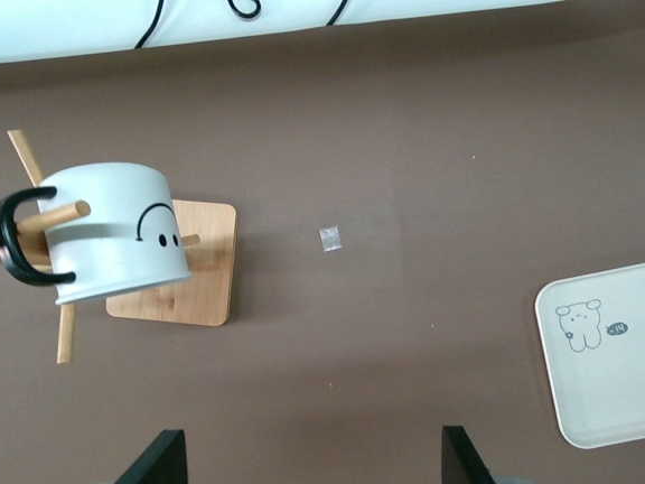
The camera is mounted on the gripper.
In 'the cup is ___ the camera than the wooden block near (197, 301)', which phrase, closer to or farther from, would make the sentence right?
closer to
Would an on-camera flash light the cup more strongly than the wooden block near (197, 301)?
yes
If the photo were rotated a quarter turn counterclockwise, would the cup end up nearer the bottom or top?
bottom
